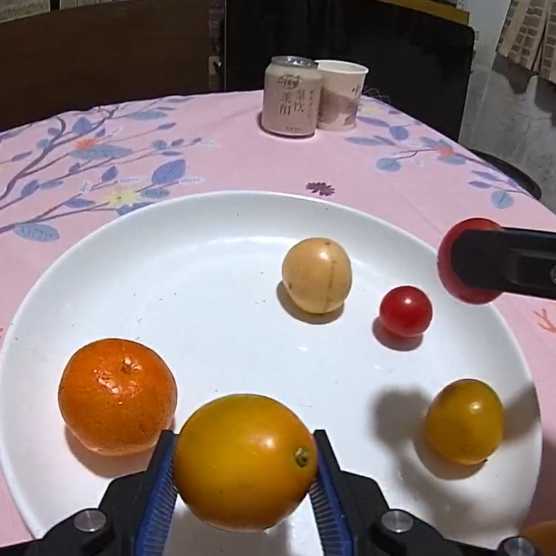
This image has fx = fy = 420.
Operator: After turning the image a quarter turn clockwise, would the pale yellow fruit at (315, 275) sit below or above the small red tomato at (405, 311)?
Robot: Above.
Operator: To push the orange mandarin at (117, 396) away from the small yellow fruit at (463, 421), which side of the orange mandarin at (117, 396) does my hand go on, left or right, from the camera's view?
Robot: Right.
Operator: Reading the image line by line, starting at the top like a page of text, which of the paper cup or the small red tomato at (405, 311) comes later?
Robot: The small red tomato.
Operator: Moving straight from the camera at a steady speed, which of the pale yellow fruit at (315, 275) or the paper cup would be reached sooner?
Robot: The pale yellow fruit.
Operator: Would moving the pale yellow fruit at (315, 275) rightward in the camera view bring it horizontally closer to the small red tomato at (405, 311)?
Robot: Yes.
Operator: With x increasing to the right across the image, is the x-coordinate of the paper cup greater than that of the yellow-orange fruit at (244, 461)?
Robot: Yes.
